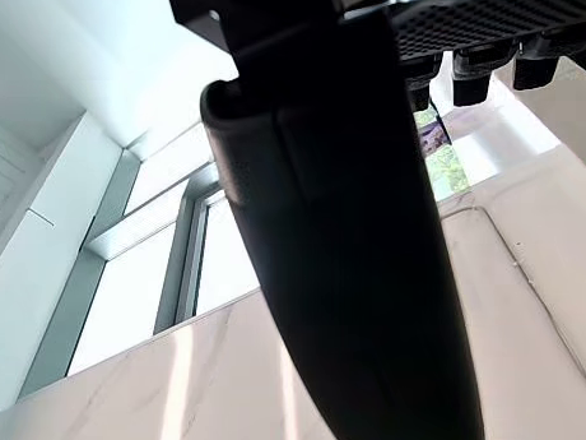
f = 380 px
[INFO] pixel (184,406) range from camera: 0.703 m
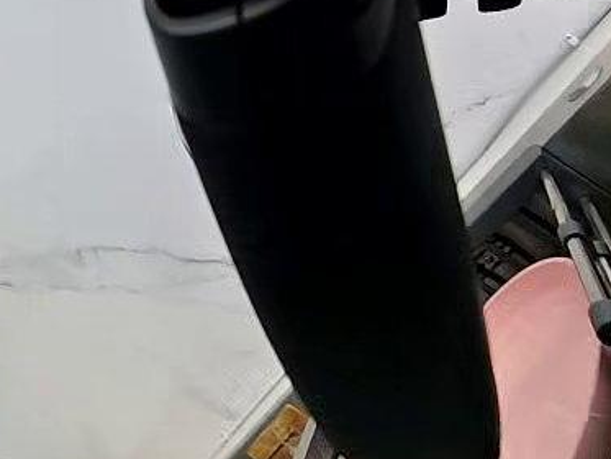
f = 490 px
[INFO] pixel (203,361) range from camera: 0.635 m
